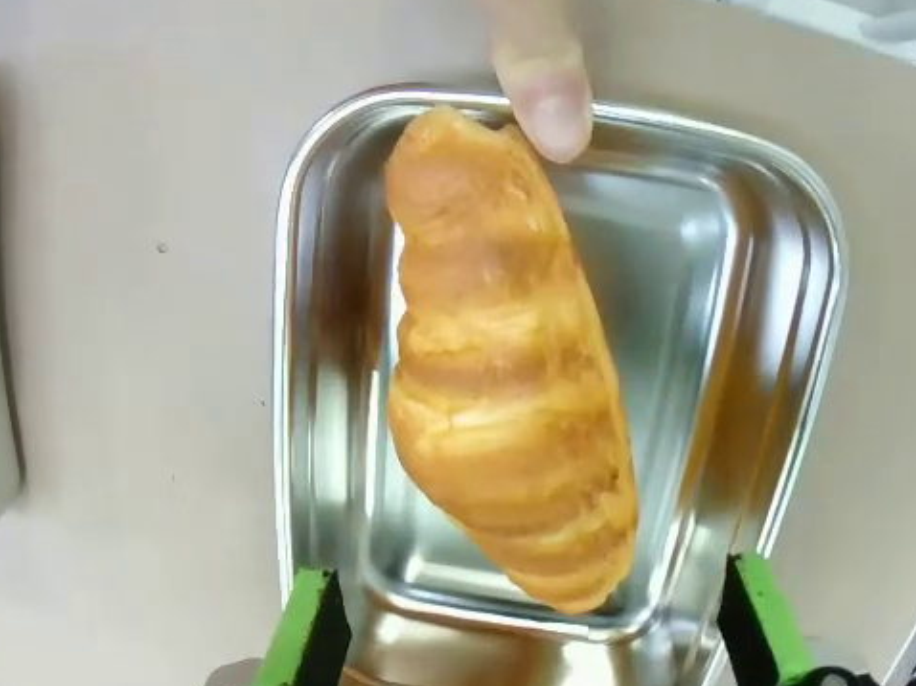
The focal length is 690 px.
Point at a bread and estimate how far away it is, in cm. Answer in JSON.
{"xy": [506, 412], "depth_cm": 13.9}
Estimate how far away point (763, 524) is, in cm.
16.0
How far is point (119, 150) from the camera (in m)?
0.19
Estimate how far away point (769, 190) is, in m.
0.16
